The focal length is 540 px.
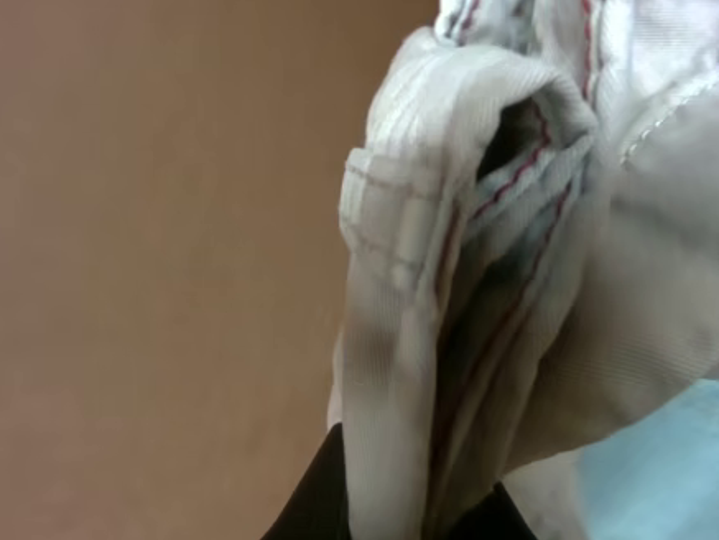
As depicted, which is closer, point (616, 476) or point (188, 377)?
point (616, 476)

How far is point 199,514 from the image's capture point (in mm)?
353

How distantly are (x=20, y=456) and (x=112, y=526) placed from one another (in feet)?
0.22

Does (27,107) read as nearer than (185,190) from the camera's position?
Yes

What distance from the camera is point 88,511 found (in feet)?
1.04

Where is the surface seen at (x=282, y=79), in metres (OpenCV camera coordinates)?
(-0.051, -0.126, 0.357)

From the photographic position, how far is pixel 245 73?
345 millimetres

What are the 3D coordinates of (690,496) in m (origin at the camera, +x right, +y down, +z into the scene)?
(0.184, 0.126, 0.284)

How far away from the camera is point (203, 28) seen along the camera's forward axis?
330 millimetres

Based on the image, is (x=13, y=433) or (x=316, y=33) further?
(x=316, y=33)

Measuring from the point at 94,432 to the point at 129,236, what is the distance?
113 millimetres

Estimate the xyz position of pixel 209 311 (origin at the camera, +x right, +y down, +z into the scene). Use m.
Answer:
(-0.094, 0.026, 0.346)

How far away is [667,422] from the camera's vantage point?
11.89 inches

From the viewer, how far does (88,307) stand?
30.8 cm

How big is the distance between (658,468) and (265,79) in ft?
1.11

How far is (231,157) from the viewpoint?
0.34 meters

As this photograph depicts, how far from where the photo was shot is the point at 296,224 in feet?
1.22

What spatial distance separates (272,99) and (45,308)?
181 mm

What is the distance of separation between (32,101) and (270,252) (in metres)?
0.15

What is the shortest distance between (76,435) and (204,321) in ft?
0.30

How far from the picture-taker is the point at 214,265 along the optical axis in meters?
0.34
